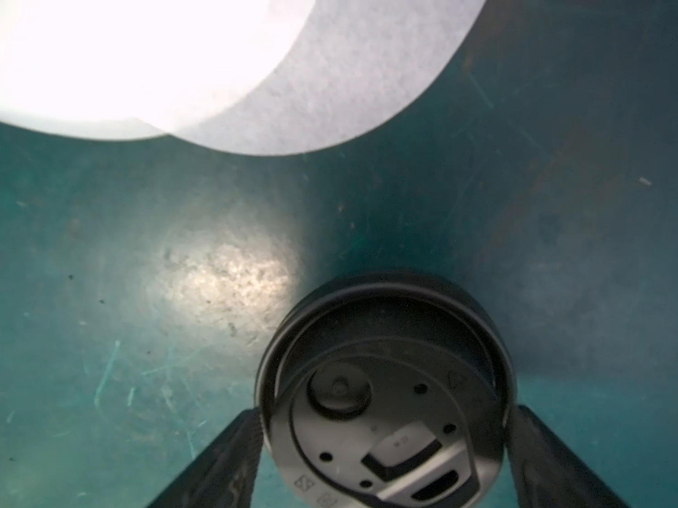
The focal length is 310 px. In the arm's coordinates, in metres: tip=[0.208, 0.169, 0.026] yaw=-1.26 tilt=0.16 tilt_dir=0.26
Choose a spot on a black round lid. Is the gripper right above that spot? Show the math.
Black round lid: pixel (387, 406)
Where the gripper would land: (377, 436)
Gap right in the image ~ 0.003 m
Gap up in the image ~ 0.013 m
Image right, in the arm's axes = (cos(yaw), sin(yaw)) = (cos(-1.26), sin(-1.26)) = (0.306, -0.952)
Image up, in the arm's axes = (-sin(yaw), cos(yaw)) = (0.952, 0.306)
Move = gap right * image right + gap up * image up = 0.003 * (0.306, -0.952) + 0.013 * (0.952, 0.306) = (0.013, 0.001) m
Goal = tip + move = (0.208, 0.169) + (0.013, 0.001) = (0.221, 0.170) m
Distance to move = sqrt(0.013**2 + 0.001**2) = 0.013 m
Lined up (within 0.02 m)? 0.013 < 0.02, so yes
